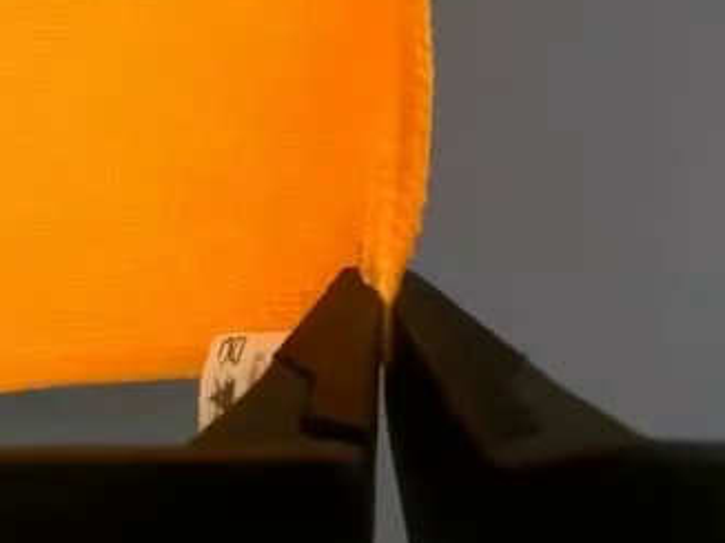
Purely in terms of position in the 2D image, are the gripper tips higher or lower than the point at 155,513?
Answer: The gripper tips are higher in the 2D image.
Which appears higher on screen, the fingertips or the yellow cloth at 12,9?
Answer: The yellow cloth at 12,9 is higher in the 2D image.
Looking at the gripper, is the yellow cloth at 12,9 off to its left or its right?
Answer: Should be left.
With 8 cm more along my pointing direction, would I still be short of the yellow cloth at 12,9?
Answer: no
